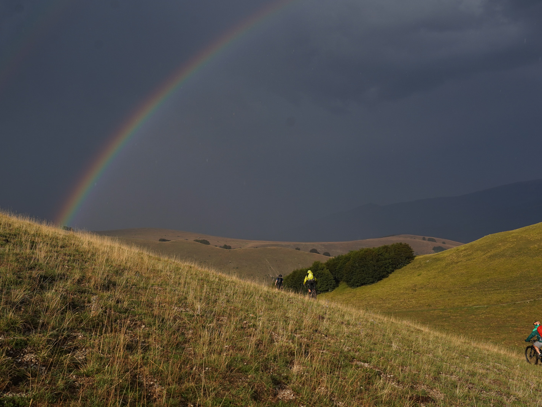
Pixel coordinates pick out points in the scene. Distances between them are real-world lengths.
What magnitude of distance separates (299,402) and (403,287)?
5407 cm

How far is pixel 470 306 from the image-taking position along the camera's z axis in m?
37.9

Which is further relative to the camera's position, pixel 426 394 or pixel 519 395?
pixel 519 395

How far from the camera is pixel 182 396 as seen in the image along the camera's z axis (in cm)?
497

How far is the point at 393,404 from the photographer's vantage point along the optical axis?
19.5 feet

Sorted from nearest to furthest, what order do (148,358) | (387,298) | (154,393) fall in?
(154,393)
(148,358)
(387,298)

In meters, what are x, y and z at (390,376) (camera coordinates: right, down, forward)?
(2.75, 3.97, 7.38)

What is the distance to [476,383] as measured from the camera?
849cm

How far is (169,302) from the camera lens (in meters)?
9.34

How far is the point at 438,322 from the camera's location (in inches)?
1375

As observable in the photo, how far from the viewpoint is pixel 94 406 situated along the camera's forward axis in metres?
4.38

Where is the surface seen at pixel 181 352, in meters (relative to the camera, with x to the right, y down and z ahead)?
(-1.63, 2.76, 6.23)

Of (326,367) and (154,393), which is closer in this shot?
(154,393)

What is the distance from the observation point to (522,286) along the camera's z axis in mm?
39003

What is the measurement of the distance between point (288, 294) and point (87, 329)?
44.5 ft

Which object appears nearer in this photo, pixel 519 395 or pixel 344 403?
pixel 344 403

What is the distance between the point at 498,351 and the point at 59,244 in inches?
914

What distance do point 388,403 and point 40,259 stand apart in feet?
33.7

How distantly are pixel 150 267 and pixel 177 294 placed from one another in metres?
4.12

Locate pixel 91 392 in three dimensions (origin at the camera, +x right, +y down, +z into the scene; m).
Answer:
(-2.40, 2.55, 4.62)

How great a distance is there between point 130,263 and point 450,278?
51384 mm

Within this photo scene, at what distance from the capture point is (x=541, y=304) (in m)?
32.3

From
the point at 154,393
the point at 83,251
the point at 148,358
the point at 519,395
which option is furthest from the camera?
the point at 83,251
